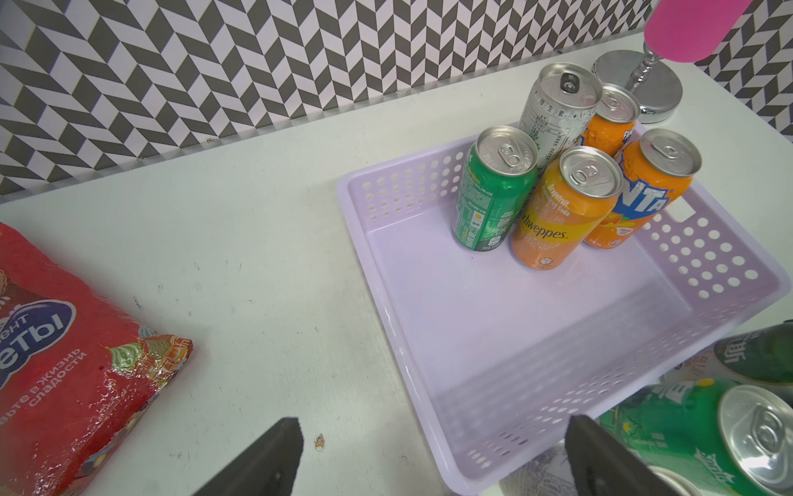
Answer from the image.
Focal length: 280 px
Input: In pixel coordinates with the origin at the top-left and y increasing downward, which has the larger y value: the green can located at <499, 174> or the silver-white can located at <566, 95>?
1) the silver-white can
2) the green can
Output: 2
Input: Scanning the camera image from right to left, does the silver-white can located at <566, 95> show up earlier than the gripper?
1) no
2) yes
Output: 2
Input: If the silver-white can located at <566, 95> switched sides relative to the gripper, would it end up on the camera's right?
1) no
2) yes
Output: 1
